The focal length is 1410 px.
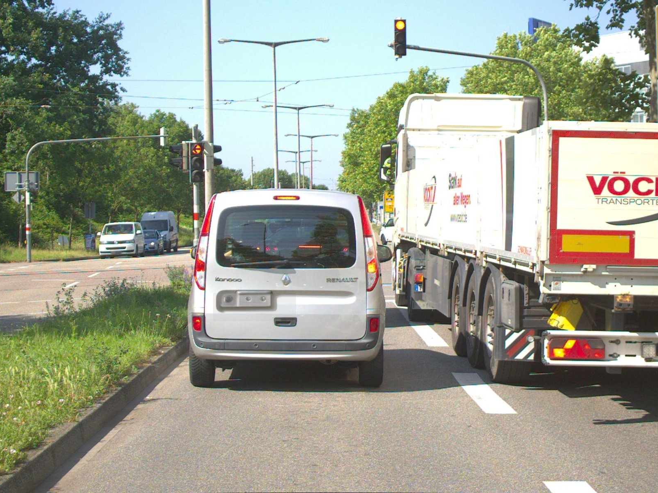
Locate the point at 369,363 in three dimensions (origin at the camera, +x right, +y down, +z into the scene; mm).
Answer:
(351, 1012, 12247)

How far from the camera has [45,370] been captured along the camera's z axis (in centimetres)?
1066

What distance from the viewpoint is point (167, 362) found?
1356cm

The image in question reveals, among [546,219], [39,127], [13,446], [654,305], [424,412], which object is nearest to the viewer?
[13,446]

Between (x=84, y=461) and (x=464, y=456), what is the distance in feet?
8.44

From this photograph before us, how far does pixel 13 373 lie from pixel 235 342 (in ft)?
6.39

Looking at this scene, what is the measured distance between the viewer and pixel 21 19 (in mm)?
75953

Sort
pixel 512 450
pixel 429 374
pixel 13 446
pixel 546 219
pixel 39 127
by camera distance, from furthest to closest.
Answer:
pixel 39 127
pixel 429 374
pixel 546 219
pixel 512 450
pixel 13 446

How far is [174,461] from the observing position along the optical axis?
8.94 meters

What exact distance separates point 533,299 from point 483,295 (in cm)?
290

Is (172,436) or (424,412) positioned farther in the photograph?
(424,412)

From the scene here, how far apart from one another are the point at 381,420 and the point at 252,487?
2966mm

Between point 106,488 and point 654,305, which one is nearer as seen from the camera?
point 106,488

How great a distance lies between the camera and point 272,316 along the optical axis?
12.1 m

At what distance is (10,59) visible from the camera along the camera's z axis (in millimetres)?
78041

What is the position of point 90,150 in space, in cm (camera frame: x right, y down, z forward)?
(-1307, -521, 7717)

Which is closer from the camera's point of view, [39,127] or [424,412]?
[424,412]

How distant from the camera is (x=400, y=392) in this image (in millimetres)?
12569

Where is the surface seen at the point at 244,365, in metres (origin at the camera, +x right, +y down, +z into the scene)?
(-0.77, 1.07, 12.71)

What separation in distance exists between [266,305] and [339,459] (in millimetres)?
3445

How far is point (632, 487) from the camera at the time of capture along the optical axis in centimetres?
814

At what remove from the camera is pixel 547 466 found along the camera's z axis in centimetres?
876

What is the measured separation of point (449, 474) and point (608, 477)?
0.95 m
